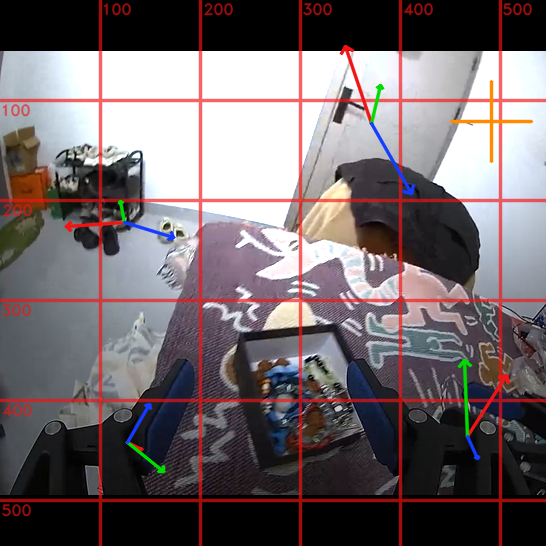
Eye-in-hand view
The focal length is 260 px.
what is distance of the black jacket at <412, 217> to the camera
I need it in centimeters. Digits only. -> 60.9
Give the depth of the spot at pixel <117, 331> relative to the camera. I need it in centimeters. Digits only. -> 102.7
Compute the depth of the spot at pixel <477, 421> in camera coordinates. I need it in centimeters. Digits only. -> 10.0
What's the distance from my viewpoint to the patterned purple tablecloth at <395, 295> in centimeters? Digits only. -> 43.3
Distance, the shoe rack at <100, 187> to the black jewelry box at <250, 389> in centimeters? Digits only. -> 169.2
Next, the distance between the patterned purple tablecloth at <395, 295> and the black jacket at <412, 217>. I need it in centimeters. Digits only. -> 29.3
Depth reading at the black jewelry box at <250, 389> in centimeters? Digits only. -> 20.1
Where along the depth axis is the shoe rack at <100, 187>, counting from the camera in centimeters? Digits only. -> 134.4
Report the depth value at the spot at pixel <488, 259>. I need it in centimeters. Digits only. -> 98.6
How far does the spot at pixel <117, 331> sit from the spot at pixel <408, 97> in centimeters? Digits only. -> 203.6
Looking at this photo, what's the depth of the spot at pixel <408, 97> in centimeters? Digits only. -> 118.5
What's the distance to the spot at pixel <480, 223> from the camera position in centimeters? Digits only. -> 106.2
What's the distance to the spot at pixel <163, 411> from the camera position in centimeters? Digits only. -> 7.6
